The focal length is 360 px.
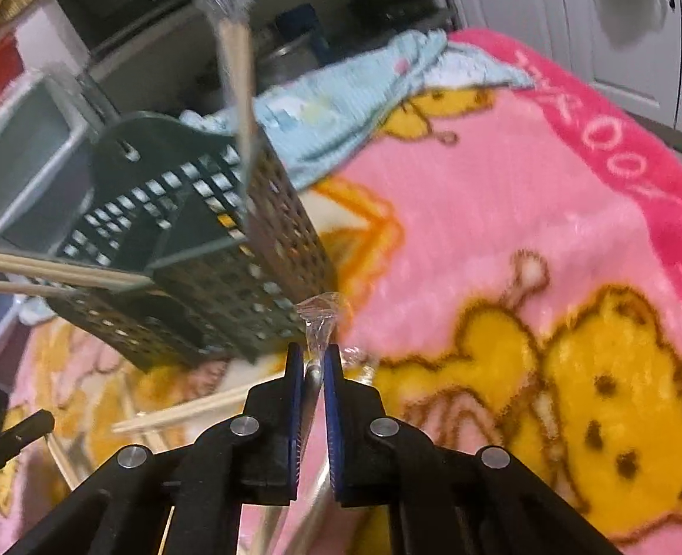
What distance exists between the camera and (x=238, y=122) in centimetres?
16.4

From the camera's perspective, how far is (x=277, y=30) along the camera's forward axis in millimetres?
818

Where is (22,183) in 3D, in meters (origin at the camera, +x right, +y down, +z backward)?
(-0.653, -0.191, -0.509)

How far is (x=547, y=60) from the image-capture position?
1.111ft

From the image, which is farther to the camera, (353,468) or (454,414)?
(454,414)

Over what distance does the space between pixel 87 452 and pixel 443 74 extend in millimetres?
547

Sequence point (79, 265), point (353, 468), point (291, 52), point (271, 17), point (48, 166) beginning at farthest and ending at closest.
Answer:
point (271, 17) > point (291, 52) > point (48, 166) > point (79, 265) > point (353, 468)

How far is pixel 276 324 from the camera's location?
20.5 cm

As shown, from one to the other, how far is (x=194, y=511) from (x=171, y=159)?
196 mm

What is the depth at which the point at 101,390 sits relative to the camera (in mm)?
270

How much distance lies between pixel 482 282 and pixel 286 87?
1.552 feet

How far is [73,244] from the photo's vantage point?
215 millimetres

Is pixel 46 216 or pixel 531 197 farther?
pixel 46 216

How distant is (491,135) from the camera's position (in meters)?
0.287

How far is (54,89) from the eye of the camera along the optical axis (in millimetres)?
489

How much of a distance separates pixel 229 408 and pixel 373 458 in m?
0.170

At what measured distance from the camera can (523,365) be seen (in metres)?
0.175

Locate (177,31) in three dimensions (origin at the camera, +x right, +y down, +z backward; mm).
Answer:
(-482, -747, -823)

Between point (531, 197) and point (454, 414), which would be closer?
point (454, 414)

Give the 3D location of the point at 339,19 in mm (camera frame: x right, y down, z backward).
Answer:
(13, -993, -1135)

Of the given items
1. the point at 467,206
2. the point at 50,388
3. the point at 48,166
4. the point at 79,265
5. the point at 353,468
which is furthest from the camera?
the point at 48,166

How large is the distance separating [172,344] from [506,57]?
0.485m

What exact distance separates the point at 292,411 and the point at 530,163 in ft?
0.878
